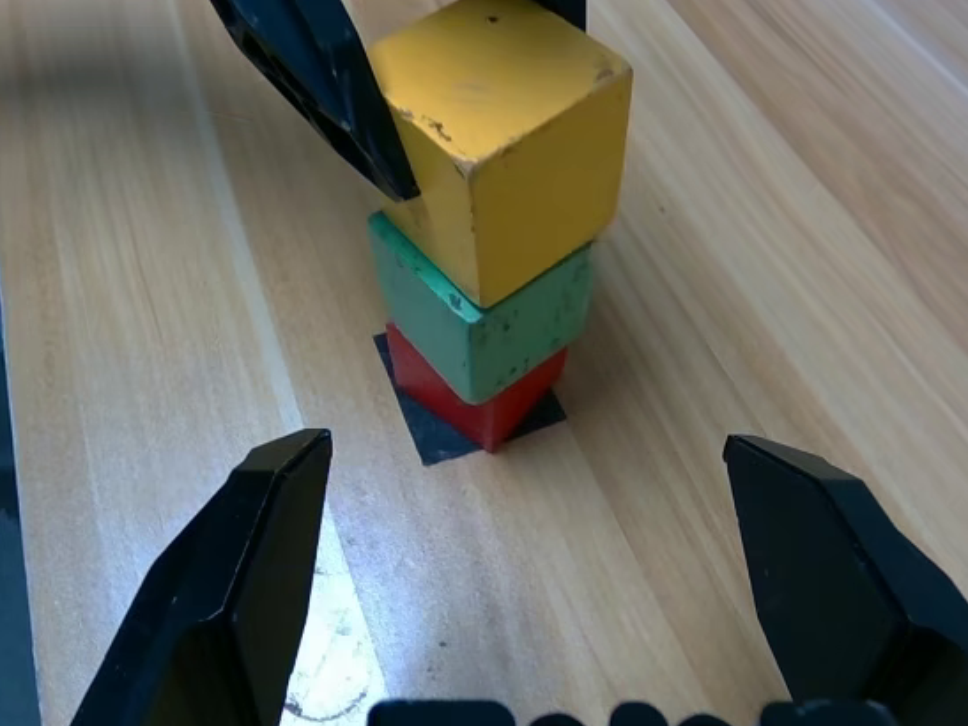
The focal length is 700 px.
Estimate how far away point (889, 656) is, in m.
0.082
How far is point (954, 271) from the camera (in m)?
0.242
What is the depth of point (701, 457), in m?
0.216
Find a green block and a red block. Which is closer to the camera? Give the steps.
Green block: pixel (491, 317), depth: about 15.6 cm
Red block: pixel (494, 424), depth: about 20.6 cm
Compare the depths: 15.6 < 20.6
Closer: green block
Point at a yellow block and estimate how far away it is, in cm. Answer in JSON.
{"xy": [508, 140], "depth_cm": 12.5}
